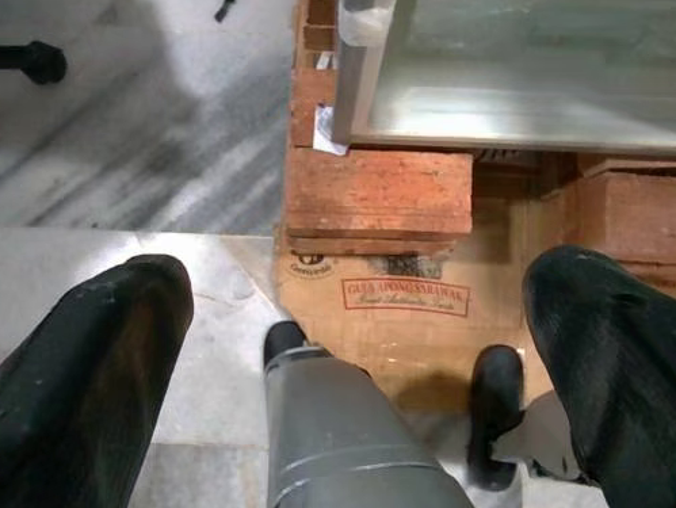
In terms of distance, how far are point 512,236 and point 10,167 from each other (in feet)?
2.30

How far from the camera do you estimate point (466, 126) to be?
0.54m

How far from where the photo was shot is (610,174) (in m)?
0.59

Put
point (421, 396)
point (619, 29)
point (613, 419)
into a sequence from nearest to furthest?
point (613, 419) → point (619, 29) → point (421, 396)

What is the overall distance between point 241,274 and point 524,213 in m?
0.40

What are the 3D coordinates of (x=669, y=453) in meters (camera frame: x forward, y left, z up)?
(0.065, -0.038, -0.023)

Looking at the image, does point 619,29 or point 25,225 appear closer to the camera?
point 619,29

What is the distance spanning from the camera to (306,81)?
59.2 centimetres

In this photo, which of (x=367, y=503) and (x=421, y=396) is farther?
(x=421, y=396)

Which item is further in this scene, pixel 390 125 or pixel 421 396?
pixel 421 396

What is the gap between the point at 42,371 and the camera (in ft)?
0.20

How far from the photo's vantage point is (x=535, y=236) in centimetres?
75.4

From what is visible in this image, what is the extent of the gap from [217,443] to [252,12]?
1.974ft

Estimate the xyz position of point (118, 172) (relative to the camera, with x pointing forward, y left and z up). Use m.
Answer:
(0.761, 0.305, 0.113)

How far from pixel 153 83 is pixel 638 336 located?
81.3 centimetres

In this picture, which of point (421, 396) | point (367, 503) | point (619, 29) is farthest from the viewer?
point (421, 396)

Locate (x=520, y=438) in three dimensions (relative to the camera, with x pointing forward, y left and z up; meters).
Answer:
(0.596, -0.196, -0.198)

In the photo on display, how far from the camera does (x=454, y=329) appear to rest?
73.1 centimetres

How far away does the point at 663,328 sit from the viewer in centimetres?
6.9

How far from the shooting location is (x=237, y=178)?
76.4cm

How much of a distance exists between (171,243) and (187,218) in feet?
0.13

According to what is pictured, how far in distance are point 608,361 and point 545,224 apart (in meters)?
0.71

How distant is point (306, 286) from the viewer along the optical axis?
0.73m
